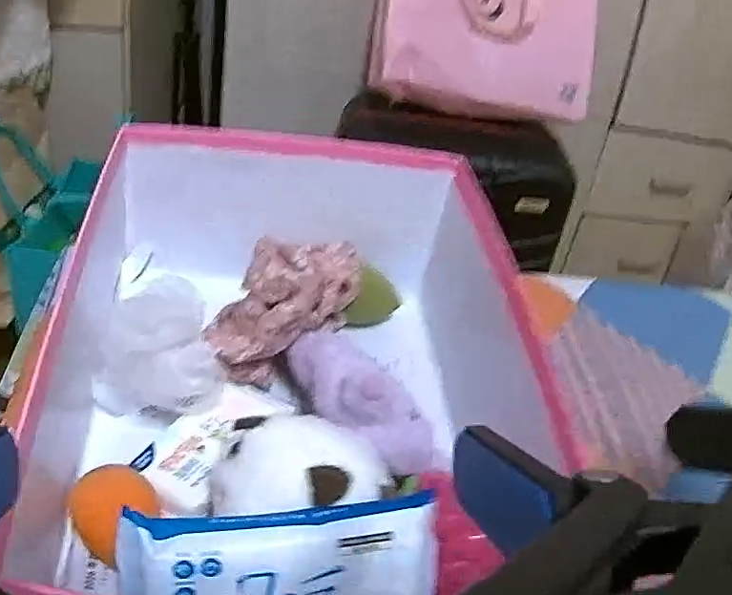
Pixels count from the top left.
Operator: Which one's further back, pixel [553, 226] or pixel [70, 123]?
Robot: pixel [70, 123]
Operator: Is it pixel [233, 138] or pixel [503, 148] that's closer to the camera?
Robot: pixel [233, 138]
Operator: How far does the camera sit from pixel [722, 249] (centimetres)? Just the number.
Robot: 127.6
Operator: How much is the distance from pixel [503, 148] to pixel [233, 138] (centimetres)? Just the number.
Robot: 67.7
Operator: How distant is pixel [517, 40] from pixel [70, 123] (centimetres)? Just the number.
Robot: 81.5
